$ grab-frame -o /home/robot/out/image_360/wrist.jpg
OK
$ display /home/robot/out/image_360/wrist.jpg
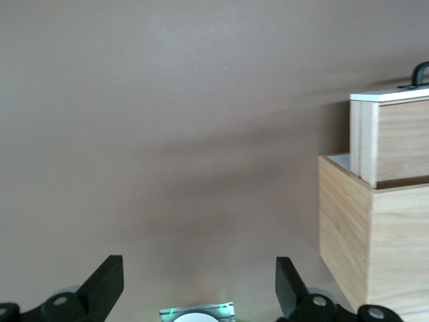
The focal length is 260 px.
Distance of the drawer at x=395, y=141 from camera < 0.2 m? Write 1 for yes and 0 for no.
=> 0
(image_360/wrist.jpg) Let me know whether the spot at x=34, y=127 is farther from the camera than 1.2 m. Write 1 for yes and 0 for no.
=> 0
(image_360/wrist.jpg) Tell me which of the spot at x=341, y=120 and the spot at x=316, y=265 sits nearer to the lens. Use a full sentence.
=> Of the two, the spot at x=341, y=120 and the spot at x=316, y=265, the one nearest the camera is the spot at x=341, y=120.
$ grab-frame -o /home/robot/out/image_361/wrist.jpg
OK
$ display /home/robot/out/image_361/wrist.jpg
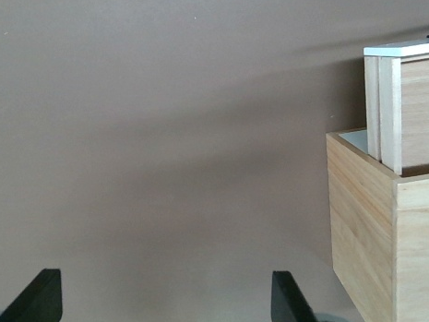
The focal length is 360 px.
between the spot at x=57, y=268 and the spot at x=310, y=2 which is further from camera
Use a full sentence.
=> Checking the spot at x=57, y=268 against the spot at x=310, y=2, the farther from the camera turns out to be the spot at x=57, y=268.
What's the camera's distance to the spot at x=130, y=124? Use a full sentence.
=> Judging by eye, the spot at x=130, y=124 is 0.538 m from the camera.
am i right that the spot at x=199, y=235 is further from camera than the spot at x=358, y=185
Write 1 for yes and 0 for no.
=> 1
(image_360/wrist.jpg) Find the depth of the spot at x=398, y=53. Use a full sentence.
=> Judging by eye, the spot at x=398, y=53 is 0.494 m from the camera.
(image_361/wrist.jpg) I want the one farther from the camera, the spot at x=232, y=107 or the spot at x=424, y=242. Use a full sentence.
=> Comparing how far the spot at x=232, y=107 and the spot at x=424, y=242 are from the camera, the farther is the spot at x=232, y=107.
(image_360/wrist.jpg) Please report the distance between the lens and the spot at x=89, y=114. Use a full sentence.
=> The spot at x=89, y=114 lies at roughly 0.518 m from the camera.
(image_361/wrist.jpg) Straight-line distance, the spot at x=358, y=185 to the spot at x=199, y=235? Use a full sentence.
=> The 3D distance between the spot at x=358, y=185 and the spot at x=199, y=235 comes to 0.268 m.
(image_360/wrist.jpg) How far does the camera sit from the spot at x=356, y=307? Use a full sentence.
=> The spot at x=356, y=307 lies at roughly 0.461 m from the camera.
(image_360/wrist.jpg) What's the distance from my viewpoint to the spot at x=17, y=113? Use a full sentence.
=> Seen from the camera, the spot at x=17, y=113 lies at a depth of 0.514 m.
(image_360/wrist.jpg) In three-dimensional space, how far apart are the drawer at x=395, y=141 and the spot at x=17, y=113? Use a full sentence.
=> Measured point to point, the drawer at x=395, y=141 and the spot at x=17, y=113 are 0.694 m apart.
